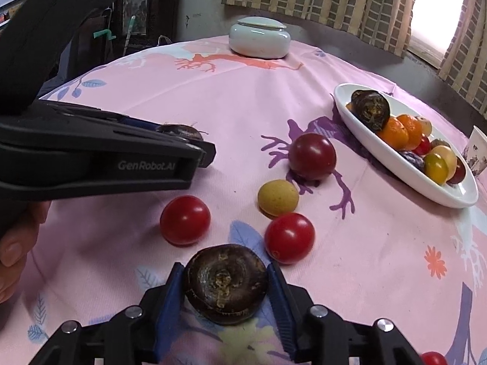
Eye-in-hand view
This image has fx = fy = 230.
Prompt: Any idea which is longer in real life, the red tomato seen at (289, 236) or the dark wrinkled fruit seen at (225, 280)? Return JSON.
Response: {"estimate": "dark wrinkled fruit"}

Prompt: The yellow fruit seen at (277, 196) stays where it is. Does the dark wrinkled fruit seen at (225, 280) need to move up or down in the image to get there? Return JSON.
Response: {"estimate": "up"}

